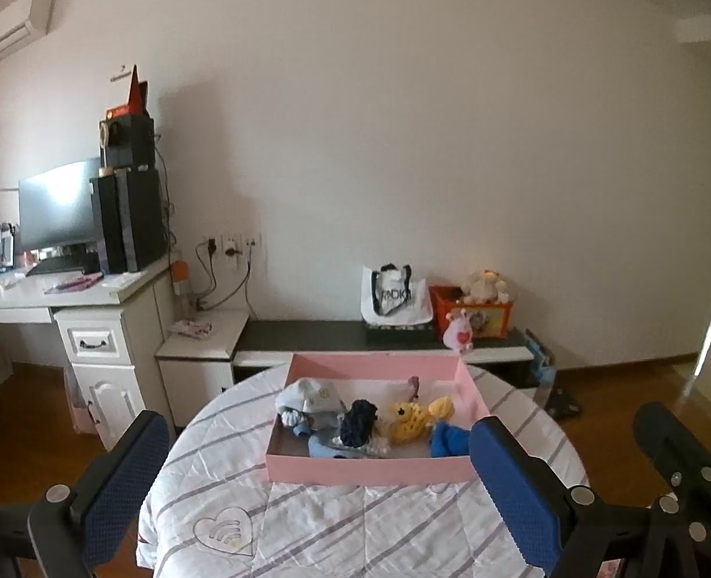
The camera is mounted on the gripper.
> Camera-to-surface at (569, 62) range (feet)?
Roughly 4.3 feet from the viewpoint.
> Estimate depth: the surface at (498, 206). (Unit: feet)
Its depth is about 5.1 feet.
> Please identify which of the surface at (552, 328) and the surface at (265, 223) is nearest the camera.
the surface at (265, 223)
> Please tell me the depth of the surface at (529, 229) as seen from the camera. (Unit: feet)
5.3 feet or so.
> what is distance of the surface at (575, 443) to the camera
(Unit: feet)
Roughly 4.9 feet from the viewpoint.
> Find the distance between the surface at (49, 424) and the camera. (Unit: feet)
The depth is 4.5 feet.
> In the actual world, the surface at (498, 206) is how far from the surface at (529, 229) (feet)?
Looks like 0.7 feet.
